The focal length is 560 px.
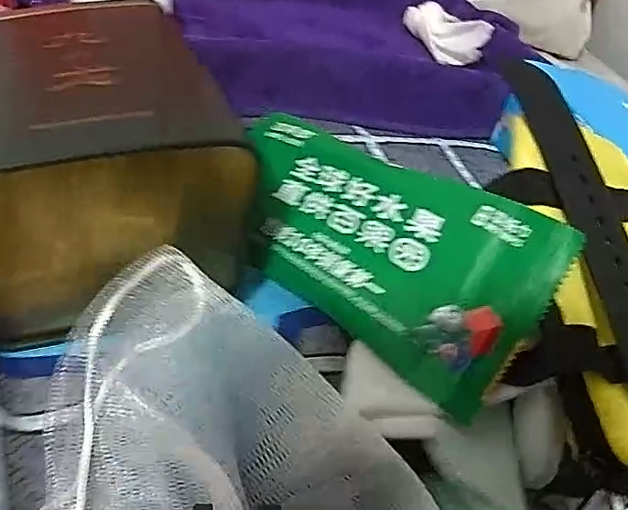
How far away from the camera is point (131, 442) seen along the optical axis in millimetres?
114

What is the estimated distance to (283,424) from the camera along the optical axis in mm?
116

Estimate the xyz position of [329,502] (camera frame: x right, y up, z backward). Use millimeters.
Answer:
(4, -51, -109)

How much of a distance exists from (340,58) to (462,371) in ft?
0.567

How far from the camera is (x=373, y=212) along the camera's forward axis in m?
0.160

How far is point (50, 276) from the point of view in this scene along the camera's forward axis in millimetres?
135

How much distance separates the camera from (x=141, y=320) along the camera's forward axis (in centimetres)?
12.5

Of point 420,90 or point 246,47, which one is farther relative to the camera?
point 420,90

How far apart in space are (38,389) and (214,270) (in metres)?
0.059

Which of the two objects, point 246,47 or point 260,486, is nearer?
point 260,486

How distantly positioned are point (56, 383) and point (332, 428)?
0.245ft

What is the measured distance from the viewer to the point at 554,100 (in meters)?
0.153

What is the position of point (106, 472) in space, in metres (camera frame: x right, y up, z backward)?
(-0.046, -0.048, -0.112)

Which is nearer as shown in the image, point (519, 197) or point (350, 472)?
point (350, 472)

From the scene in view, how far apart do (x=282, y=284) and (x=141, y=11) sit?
117 millimetres

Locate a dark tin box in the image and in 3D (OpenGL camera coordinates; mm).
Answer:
[87, 156], at (-49, 24, -116)

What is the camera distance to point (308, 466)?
0.112 m

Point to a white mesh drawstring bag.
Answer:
(243, 421)

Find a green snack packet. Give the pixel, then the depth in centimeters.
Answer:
[407, 275], 14.5 centimeters

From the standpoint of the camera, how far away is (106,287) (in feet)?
0.478
